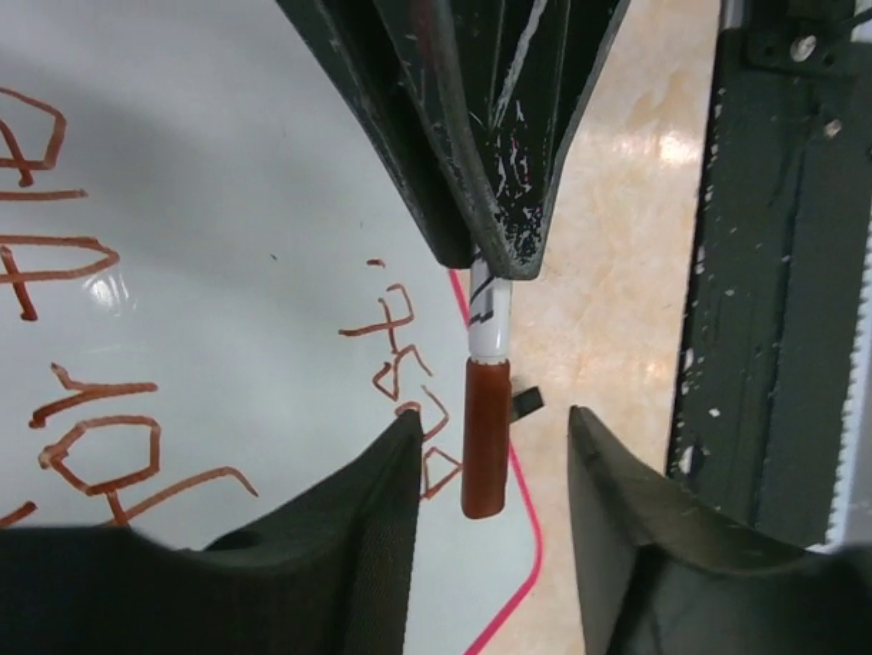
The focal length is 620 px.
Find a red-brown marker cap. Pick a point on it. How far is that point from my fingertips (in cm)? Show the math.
Where the fingertips would meet: pixel (495, 423), depth ≈ 14.9 cm
Red-brown marker cap: pixel (488, 378), depth ≈ 15.0 cm
Forward = object depth − fingertip depth = 15.0 − 14.9 = 0.1 cm
Right of the fingertips ≈ -0.2 cm
Down from the fingertips ≈ -1.1 cm
Distance = √(forward² + right² + down²) = √(0.1² + (-0.2)² + (-1.1)²) = 1.1 cm
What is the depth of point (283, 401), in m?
0.243
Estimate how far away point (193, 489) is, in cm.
20.8
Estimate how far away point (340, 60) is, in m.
0.115
